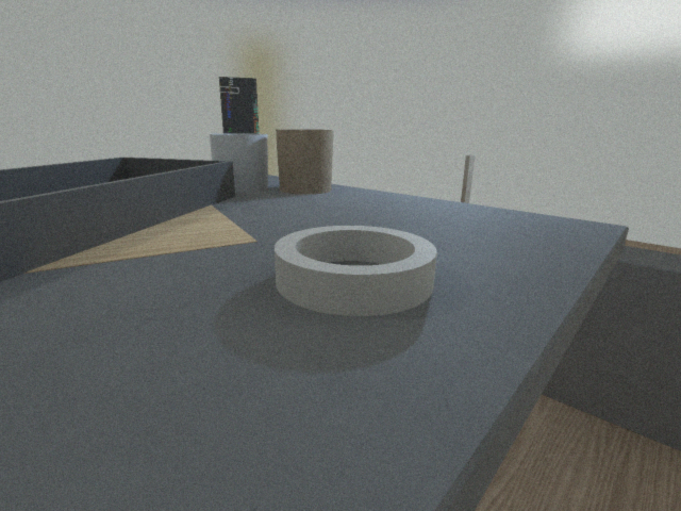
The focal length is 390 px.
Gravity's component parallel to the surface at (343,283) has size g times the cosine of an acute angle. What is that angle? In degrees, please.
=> 0°
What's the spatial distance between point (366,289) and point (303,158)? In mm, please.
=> 378 mm
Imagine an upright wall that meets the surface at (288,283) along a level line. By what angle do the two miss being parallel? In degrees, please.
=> 0°
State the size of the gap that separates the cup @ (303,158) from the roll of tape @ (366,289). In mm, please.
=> 275 mm
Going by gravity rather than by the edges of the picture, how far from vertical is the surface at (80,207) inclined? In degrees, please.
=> 0°
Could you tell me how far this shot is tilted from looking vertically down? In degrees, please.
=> 71°
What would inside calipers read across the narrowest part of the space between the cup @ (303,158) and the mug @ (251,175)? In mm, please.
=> 17 mm
